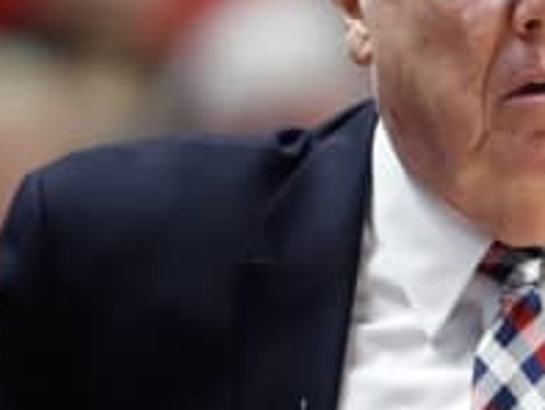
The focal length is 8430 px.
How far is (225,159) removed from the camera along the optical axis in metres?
8.62

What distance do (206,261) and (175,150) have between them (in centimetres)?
23

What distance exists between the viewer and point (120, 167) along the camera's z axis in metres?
8.56

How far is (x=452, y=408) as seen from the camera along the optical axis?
8.38m

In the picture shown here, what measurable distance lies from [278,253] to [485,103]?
1.02 feet

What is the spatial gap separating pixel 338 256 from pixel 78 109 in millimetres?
6771

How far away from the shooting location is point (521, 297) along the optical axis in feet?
27.8

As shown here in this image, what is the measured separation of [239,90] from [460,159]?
21.9 feet

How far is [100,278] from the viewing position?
330 inches

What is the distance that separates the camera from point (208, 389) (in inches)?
328

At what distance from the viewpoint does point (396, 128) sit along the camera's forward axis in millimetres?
8546

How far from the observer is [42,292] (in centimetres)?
839

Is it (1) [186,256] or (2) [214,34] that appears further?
(2) [214,34]

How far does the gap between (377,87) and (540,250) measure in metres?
0.24

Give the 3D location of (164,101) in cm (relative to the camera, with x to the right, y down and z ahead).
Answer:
(-21, -20, 1615)

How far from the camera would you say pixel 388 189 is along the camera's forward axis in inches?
341

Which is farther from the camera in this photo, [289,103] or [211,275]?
[289,103]

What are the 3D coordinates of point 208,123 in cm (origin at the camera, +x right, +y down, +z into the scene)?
(-12, -15, 1538)

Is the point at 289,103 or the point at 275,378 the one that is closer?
the point at 275,378

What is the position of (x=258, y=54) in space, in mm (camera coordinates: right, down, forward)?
(-25, -271, 15153)

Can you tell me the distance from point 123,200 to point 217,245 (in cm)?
11
